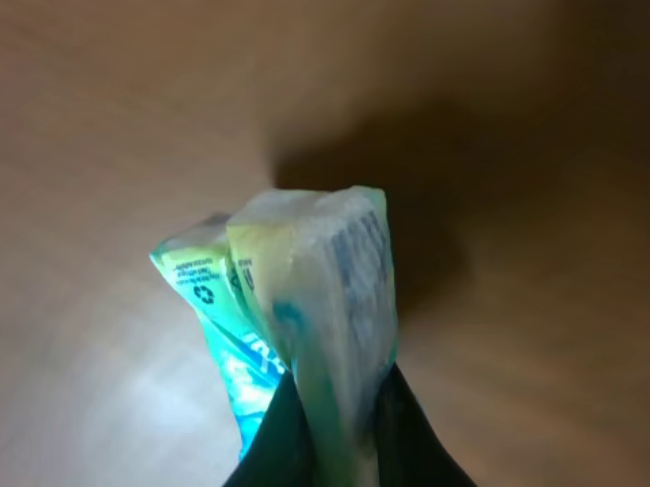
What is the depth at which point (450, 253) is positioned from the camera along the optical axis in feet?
0.432

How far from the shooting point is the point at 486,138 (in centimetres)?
12.4

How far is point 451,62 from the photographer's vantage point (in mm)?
121

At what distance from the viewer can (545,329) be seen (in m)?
0.133

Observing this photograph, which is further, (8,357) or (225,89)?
(8,357)

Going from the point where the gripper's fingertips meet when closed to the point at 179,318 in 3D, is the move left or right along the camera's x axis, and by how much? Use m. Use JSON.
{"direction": "left", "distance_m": 0.049}

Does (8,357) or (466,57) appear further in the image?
(8,357)

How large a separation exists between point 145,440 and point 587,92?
0.179m

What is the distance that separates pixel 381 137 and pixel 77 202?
98 mm

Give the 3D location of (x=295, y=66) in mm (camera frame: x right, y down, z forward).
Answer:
(-8, -51, 126)

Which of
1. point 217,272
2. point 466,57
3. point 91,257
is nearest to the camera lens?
point 217,272

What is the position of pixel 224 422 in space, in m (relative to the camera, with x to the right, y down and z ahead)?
(-0.034, 0.061, 0.151)

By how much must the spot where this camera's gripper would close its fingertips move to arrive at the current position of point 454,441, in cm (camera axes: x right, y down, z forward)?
(4.2, 3.1, 4.9)

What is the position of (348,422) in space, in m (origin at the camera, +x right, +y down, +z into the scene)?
(0.004, 0.032, 0.078)

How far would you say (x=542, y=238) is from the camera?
12.8cm

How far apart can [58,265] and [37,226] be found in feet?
0.047

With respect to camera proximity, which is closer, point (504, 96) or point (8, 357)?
point (504, 96)

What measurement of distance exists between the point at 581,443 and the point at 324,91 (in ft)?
0.450

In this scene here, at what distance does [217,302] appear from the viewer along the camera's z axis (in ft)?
0.328

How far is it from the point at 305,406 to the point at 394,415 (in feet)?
0.054

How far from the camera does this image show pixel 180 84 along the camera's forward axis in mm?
130

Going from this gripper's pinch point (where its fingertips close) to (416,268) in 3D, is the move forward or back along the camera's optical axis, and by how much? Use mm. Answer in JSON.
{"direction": "forward", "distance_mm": 39}

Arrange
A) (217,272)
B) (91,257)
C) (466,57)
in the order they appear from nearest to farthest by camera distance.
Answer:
1. (217,272)
2. (466,57)
3. (91,257)

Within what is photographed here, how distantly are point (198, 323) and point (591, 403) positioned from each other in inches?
5.04

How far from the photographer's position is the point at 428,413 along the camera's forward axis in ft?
0.469

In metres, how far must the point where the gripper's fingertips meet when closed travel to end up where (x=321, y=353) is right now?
0.023

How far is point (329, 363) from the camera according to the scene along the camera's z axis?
77 millimetres
